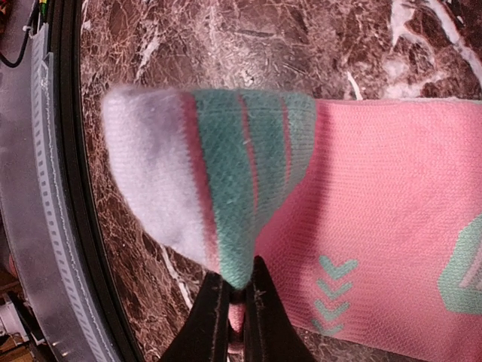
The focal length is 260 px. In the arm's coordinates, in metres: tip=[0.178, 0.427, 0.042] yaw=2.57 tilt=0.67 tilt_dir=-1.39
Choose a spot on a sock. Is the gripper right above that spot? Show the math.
Sock: pixel (370, 248)
Spot straight below the gripper: (259, 253)
Offset right in the image: about 0.040 m
Offset up in the image: about 0.008 m
Image right, in the arm's axes = (cos(yaw), sin(yaw)) = (cos(2.57), sin(2.57)) = (-0.841, 0.541)
Image up, in the arm's axes = (-sin(yaw), cos(yaw)) = (-0.541, -0.841)
Move = offset right * image right + offset up * image up = 0.040 * (-0.841, 0.541) + 0.008 * (-0.541, -0.841) = (-0.038, 0.015) m
Goal = tip + move = (0.178, 0.427) + (-0.038, 0.015) = (0.140, 0.442) m
Distance to move = sqrt((-0.038)^2 + 0.015^2) = 0.041 m
Lined up (within 0.02 m)? 0.041 >= 0.02, so no
